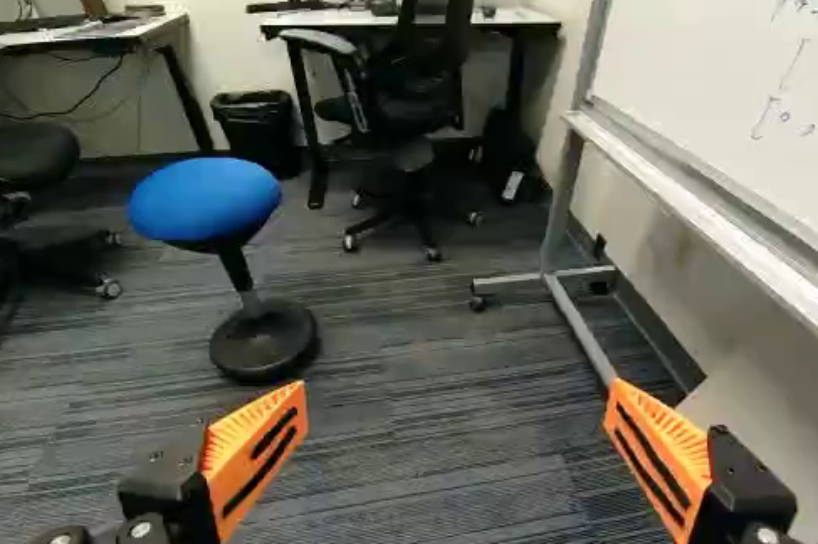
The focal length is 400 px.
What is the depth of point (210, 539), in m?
0.117
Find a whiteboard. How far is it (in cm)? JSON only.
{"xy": [788, 27], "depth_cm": 52.9}
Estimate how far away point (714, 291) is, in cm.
106.2
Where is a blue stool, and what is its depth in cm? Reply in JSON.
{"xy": [202, 204], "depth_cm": 84.4}
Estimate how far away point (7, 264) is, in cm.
141.4
